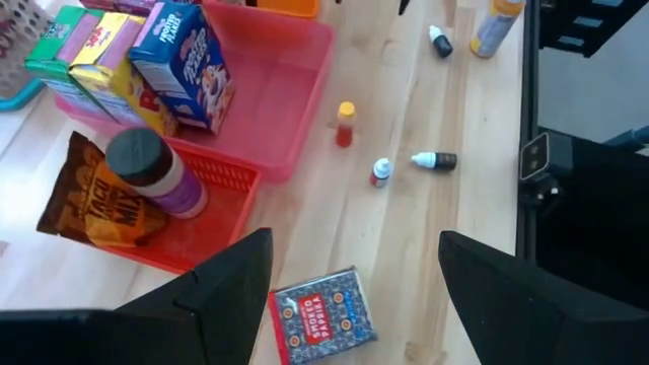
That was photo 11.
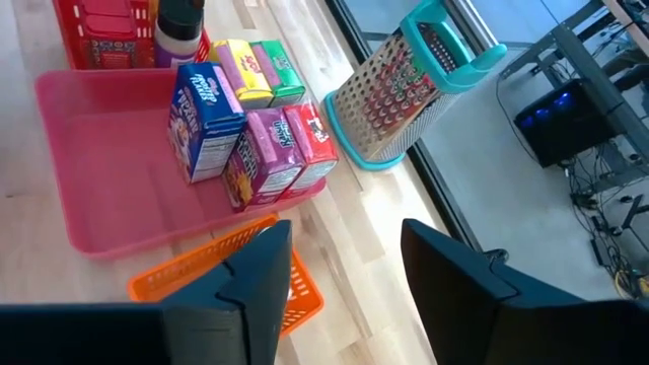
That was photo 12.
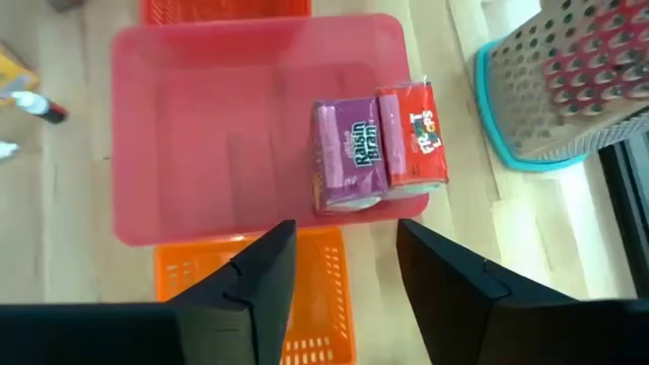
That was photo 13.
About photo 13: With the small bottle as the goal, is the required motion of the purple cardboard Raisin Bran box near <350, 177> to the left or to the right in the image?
left
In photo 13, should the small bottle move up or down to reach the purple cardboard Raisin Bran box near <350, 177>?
down
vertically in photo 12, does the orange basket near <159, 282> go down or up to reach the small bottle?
up
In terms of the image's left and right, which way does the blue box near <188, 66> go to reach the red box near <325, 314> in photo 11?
right
